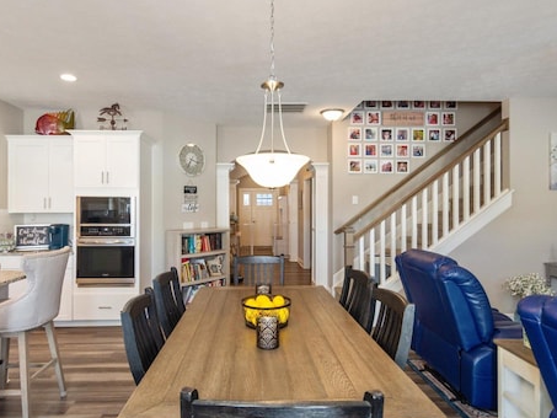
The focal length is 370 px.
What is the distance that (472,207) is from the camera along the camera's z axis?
4.90 meters

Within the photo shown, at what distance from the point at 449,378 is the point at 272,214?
8.53 metres

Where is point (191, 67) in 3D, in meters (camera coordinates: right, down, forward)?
(-0.77, -1.25, 3.15)

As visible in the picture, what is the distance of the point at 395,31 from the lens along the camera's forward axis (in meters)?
2.59

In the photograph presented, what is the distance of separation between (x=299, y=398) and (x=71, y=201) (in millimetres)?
3956

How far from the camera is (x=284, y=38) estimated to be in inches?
104

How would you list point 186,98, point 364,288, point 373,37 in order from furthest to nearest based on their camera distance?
point 186,98
point 373,37
point 364,288

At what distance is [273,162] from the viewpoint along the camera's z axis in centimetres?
187

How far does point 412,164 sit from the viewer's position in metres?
5.25

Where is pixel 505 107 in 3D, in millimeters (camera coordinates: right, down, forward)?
(2682, -1204, 4410)

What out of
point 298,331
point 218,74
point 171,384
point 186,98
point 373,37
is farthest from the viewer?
point 186,98

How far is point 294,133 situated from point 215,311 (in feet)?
12.4

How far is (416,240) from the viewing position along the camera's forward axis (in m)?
4.25

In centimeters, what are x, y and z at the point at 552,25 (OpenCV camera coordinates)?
(190, -128, 259)

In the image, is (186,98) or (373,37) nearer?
(373,37)

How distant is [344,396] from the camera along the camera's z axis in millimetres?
1181

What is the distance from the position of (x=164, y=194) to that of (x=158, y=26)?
2.63 m

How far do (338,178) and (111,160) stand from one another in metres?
2.96

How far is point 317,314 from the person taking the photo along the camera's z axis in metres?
2.11

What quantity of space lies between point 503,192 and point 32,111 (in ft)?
19.1

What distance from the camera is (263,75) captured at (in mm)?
3372

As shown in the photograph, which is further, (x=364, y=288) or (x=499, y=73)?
(x=499, y=73)

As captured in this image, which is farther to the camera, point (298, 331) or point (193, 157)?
point (193, 157)
